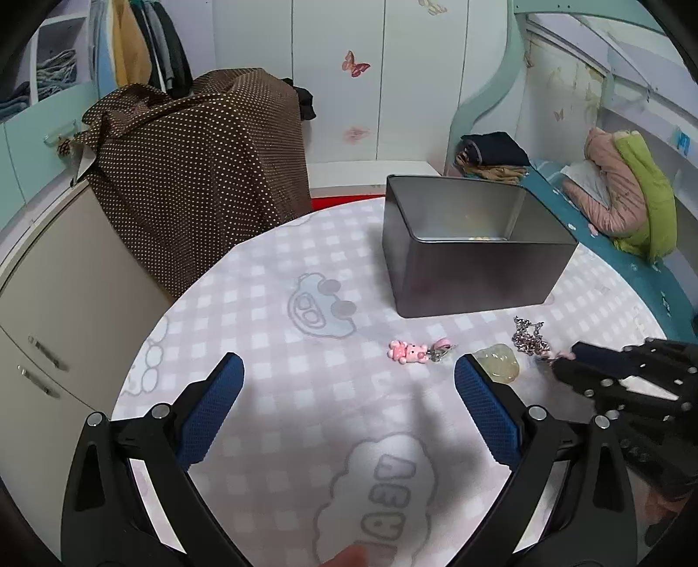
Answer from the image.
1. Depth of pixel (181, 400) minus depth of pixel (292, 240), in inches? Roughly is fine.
About -7 inches.
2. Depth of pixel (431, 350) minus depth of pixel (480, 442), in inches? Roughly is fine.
About 2 inches.
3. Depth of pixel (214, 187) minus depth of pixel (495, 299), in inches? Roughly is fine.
About 12 inches.
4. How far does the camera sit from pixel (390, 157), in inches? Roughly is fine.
About 48 inches.
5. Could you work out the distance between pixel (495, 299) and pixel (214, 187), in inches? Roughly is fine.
About 21 inches.
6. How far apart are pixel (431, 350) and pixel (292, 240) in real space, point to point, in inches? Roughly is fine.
About 6 inches.
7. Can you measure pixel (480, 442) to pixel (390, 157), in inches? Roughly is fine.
About 52 inches.
